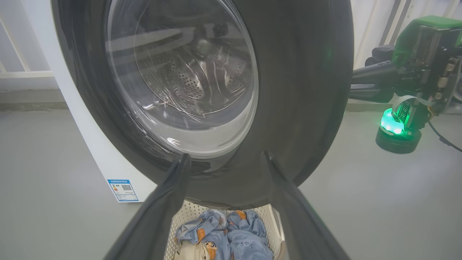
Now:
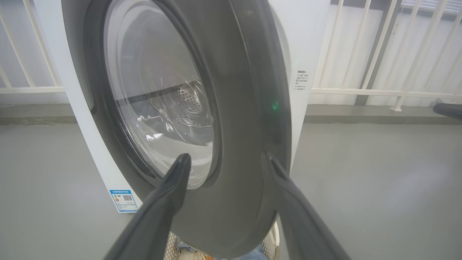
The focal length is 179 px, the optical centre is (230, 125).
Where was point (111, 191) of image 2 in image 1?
[109, 181]
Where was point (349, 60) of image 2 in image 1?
[360, 44]
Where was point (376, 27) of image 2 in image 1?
[390, 9]
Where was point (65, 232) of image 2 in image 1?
[64, 221]
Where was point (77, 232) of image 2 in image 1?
[76, 222]
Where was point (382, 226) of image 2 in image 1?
[389, 218]
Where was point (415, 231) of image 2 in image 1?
[422, 224]
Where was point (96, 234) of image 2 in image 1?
[96, 224]
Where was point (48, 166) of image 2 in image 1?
[47, 153]
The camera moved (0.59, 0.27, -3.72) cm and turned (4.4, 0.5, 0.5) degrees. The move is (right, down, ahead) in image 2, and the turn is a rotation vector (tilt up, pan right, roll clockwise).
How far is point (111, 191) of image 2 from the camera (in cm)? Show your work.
Match in image 1: (109, 181)
Lens distortion: small
Without the rotation = (109, 181) rotated by (-4.4, -0.5, -0.5) degrees = (104, 198)
Shift in x = 104 − 111 = -7 px, too small to triangulate
Depth by eye ≈ 52.8 cm
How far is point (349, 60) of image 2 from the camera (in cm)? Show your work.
Match in image 1: (360, 44)
Lens distortion: small
Without the rotation = (360, 44) rotated by (-4.4, -0.5, -0.5) degrees = (353, 59)
Shift in x = 353 − 349 = 4 px, too small to triangulate
Depth by eye ≈ 122.9 cm
